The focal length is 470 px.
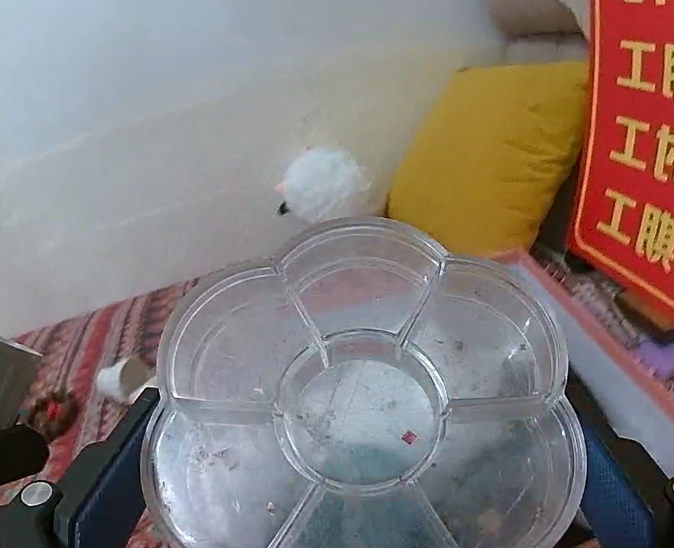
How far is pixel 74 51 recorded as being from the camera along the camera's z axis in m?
0.718

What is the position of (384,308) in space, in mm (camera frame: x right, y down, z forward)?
(10, 7, 99)

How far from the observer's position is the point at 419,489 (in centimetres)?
8.4

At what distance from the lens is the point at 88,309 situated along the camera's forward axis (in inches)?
35.64

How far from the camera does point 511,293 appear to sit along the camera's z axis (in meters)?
0.099

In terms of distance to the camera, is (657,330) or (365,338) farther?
(657,330)

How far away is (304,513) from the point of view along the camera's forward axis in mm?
83

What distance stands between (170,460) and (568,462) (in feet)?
0.267

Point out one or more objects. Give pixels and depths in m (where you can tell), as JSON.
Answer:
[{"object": "pink box", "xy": [641, 393], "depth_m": 0.298}, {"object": "clear flower-shaped divided tray", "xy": [366, 432]}]

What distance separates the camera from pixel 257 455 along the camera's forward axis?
0.088m

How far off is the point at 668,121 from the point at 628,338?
26.6 centimetres

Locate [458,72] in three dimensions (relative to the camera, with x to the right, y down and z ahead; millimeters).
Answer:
(236, -397, 849)

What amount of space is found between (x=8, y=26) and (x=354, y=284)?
3.210ft

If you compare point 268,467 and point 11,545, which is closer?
point 11,545

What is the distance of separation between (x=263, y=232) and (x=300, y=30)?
40.4 centimetres

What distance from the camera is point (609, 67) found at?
0.488 metres

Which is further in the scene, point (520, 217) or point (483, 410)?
point (520, 217)

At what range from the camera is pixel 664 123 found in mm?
427
